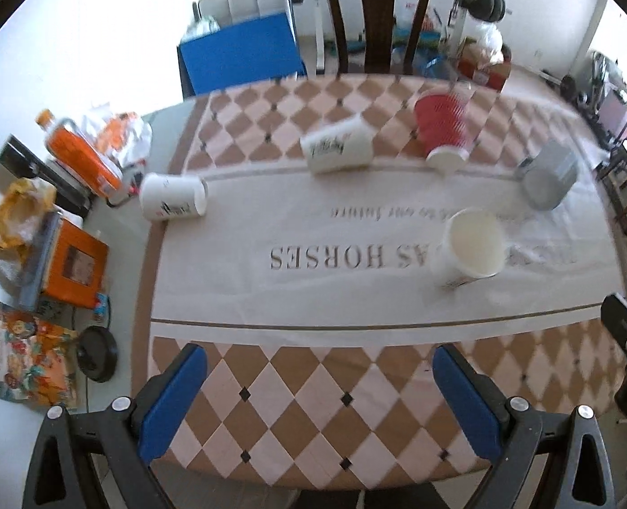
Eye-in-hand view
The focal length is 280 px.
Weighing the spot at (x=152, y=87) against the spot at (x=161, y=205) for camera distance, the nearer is the spot at (x=161, y=205).
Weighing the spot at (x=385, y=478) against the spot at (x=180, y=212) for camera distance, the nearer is the spot at (x=385, y=478).
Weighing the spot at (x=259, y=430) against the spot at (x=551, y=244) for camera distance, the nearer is the spot at (x=259, y=430).
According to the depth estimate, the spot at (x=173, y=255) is thirty-seven centimetres from the camera.
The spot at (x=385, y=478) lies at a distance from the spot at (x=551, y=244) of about forty-two centimetres.
